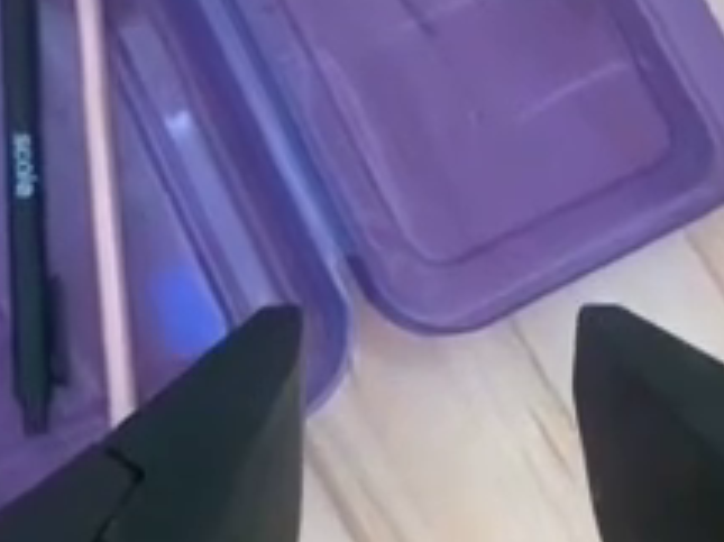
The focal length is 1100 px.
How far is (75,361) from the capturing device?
0.304 m

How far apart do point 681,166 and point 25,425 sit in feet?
0.674

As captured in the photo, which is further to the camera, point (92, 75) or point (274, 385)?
point (92, 75)

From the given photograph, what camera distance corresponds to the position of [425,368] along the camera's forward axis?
0.320 m

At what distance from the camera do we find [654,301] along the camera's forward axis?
13.08 inches

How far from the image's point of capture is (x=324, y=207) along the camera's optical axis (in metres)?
0.287

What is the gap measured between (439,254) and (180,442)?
24.3 cm

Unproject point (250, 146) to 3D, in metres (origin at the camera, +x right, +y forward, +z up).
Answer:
(-0.032, 0.308, 0.036)

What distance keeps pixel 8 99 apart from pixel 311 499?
14.2 centimetres

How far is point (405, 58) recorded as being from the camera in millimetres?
333

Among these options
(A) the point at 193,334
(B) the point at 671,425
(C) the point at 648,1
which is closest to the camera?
(B) the point at 671,425

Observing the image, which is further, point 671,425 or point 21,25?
point 21,25

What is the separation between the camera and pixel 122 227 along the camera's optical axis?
1.025ft

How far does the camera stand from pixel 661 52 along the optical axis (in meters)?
0.341

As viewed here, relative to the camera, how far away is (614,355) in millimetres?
95

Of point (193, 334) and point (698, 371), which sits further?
point (193, 334)

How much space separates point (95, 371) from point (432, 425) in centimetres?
9.6

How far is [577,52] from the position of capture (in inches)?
13.43

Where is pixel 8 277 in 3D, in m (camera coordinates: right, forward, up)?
(-0.100, 0.306, -0.002)

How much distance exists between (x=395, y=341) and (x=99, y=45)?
4.82 inches

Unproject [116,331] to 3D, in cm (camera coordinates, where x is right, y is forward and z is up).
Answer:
(-6.8, 30.1, -1.6)

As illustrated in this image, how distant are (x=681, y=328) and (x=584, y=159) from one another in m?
0.058

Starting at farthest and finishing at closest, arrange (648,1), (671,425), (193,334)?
(648,1)
(193,334)
(671,425)
